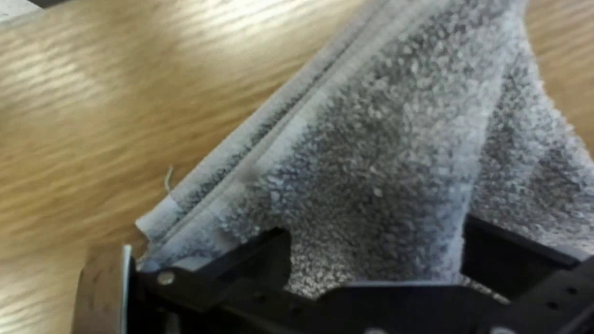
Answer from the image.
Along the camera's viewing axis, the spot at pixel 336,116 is 0.12 m out.
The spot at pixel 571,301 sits 0.08 m from the camera.
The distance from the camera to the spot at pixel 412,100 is 0.12 m.
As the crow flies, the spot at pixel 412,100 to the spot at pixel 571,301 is 0.07 m.
